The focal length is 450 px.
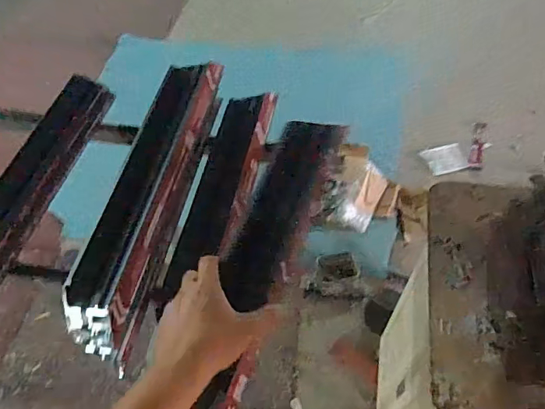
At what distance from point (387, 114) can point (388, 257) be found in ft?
3.110

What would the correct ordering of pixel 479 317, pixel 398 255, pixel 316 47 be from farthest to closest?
pixel 316 47
pixel 398 255
pixel 479 317

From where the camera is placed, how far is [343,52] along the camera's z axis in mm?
2590

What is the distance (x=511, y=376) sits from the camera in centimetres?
66.3

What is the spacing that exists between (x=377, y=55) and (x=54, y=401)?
2.314 meters

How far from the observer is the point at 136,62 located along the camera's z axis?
247.0 cm

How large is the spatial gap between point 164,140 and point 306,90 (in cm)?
201.8

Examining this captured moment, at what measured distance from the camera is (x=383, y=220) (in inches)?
71.02

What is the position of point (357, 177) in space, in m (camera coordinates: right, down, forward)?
(0.341, -0.108, 1.823)

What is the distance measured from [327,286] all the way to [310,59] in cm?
144.9

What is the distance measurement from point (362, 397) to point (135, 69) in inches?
78.00

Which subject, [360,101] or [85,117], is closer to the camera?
[85,117]

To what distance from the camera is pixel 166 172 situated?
684 mm

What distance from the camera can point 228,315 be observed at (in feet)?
1.534

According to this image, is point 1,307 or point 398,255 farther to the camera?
point 398,255

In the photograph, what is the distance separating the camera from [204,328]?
1.447ft

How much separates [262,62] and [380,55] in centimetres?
64.9

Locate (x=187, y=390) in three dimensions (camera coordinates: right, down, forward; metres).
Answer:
(-0.077, 0.169, 0.411)

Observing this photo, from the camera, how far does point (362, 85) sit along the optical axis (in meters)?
2.526

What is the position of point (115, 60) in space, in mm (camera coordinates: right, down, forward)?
(-870, -799, 2511)

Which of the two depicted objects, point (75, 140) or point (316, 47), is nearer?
point (75, 140)

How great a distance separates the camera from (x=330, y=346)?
153.7 centimetres

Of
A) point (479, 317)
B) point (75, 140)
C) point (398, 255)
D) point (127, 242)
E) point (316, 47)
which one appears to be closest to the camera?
point (127, 242)
